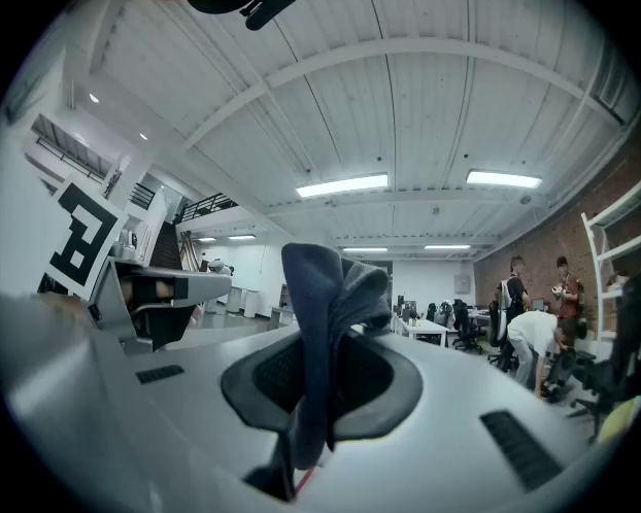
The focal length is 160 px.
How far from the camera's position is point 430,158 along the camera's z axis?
150.4 cm

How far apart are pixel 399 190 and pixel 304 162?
156.3cm

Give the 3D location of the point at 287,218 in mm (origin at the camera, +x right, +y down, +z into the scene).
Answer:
(-846, -943, 3778)

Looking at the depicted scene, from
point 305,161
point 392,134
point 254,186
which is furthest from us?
point 254,186

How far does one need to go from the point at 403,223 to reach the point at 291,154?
9.165ft

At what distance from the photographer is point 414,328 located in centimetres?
204.3

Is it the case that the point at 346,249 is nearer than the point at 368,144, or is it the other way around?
the point at 368,144

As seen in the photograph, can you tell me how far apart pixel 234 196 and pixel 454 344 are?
6.030 meters

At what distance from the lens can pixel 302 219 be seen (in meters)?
3.752

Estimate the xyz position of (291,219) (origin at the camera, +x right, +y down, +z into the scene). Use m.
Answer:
(-0.749, -0.926, 3.823)

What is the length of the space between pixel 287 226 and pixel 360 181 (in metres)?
2.852

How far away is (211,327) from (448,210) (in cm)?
493.2

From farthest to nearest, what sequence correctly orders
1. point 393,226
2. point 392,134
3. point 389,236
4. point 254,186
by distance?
point 389,236 > point 393,226 > point 254,186 > point 392,134

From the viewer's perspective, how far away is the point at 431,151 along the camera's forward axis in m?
1.415

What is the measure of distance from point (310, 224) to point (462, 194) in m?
3.292

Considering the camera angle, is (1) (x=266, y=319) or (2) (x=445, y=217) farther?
(1) (x=266, y=319)

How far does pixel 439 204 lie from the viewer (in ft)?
7.731

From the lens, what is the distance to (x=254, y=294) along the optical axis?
392.6 cm

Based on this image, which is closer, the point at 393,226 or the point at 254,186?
the point at 254,186

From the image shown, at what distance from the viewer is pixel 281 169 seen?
7.013 feet

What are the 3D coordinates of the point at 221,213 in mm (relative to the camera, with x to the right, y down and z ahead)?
(-2925, -1223, 4009)

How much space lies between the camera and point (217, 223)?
3954 millimetres

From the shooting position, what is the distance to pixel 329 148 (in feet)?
5.580
